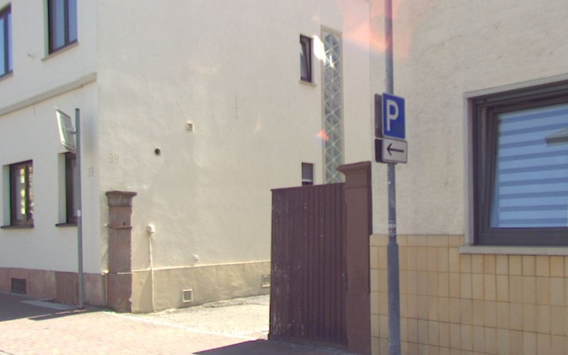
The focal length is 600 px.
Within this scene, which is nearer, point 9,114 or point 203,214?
point 203,214

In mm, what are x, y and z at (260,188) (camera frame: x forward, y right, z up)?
(14188, -566, -266)

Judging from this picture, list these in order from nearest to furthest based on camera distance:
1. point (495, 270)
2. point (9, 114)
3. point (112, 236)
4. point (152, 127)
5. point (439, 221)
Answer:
point (495, 270) → point (439, 221) → point (112, 236) → point (152, 127) → point (9, 114)

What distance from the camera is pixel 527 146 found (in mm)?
5971

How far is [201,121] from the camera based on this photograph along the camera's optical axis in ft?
42.5

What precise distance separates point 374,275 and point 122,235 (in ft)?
18.9

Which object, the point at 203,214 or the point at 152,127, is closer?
the point at 152,127

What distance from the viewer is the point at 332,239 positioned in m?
7.29

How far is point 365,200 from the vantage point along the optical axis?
695cm

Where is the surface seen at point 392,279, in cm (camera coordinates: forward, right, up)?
(649, 119, -109)

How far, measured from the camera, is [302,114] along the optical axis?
15.5 m

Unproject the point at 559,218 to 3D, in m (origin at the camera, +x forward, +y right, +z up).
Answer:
(5.33, 2.44, -0.36)

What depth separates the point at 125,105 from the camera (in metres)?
11.6

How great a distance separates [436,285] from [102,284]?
6.71m

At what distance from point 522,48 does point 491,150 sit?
958mm

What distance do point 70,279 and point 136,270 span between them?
1.43 metres

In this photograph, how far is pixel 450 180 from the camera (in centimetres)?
612

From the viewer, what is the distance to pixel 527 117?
5973 millimetres

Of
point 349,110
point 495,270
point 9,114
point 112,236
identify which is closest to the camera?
point 495,270

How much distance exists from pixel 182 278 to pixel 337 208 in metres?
5.88

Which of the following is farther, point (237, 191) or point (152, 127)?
point (237, 191)

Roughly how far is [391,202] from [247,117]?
7.87m

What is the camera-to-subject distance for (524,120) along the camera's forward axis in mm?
6073
